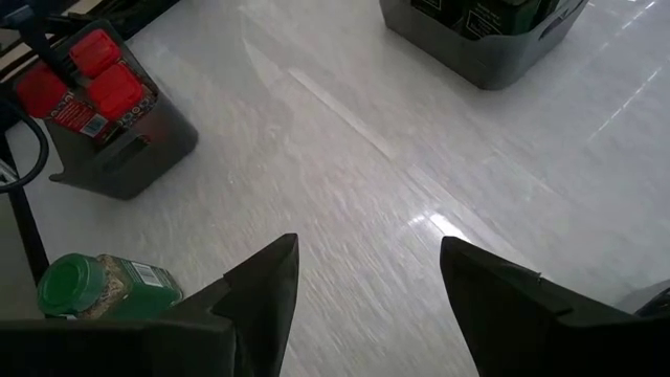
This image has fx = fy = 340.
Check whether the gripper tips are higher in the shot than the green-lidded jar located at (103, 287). yes
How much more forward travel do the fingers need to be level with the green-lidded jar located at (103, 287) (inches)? 5.0
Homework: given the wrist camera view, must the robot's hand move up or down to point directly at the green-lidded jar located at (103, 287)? down
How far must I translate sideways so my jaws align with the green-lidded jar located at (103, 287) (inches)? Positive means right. -7.9
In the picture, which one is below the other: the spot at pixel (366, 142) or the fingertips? the fingertips
